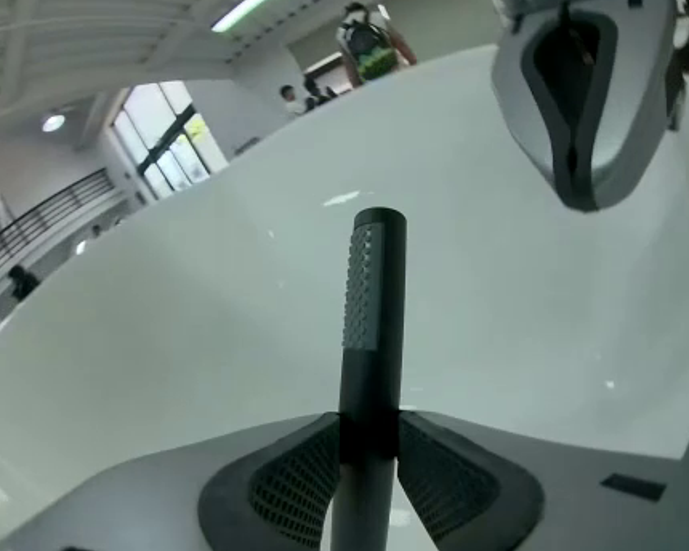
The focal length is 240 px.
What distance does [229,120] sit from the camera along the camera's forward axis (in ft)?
14.710

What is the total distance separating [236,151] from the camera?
4852 millimetres

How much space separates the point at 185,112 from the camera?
4531 millimetres

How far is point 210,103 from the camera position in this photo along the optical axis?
168.03 inches

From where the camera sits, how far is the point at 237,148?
4810 millimetres

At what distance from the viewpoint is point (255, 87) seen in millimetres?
4066
